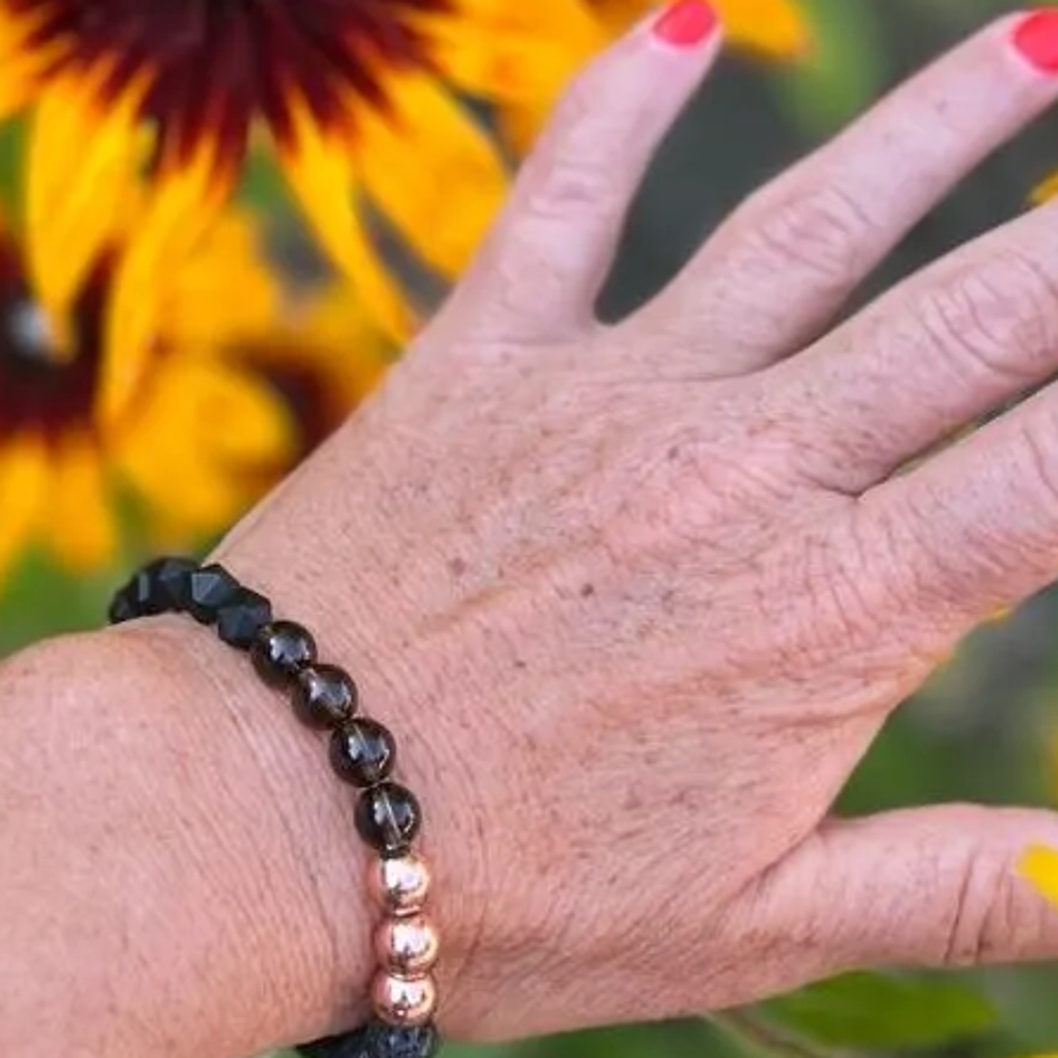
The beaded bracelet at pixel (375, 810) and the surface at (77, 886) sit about 0.039 m from each other.
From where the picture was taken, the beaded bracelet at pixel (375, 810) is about 0.477 m away.
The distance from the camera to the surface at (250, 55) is 0.534 m.
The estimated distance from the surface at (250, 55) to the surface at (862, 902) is 0.149 m.
